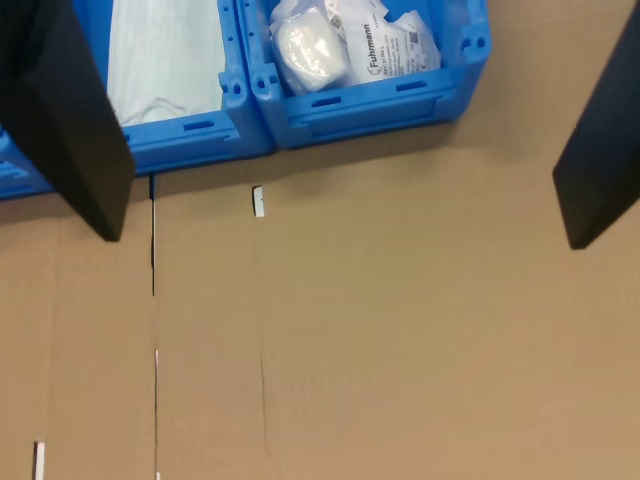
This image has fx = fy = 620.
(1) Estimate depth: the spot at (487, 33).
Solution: 14.8 in
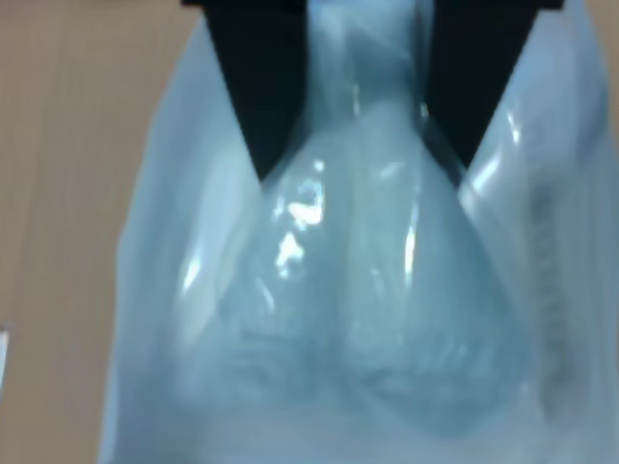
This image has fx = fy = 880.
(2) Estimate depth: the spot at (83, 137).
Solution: 14.5 in
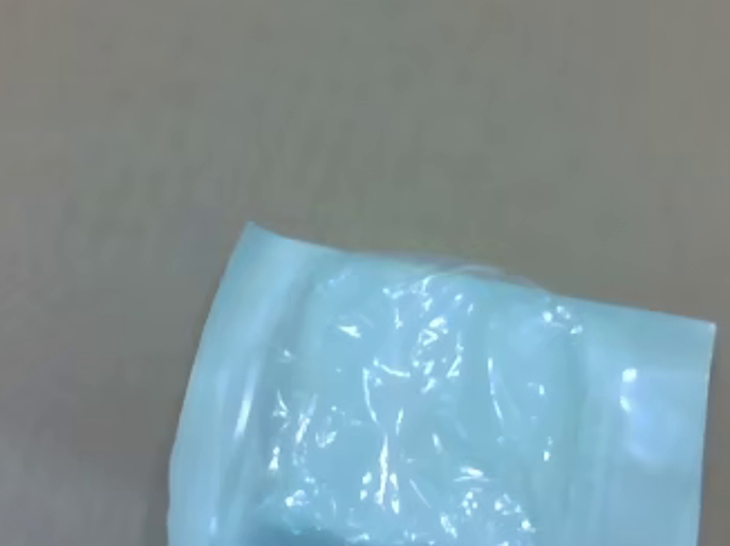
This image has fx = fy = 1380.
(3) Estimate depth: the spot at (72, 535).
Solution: 9.0 in
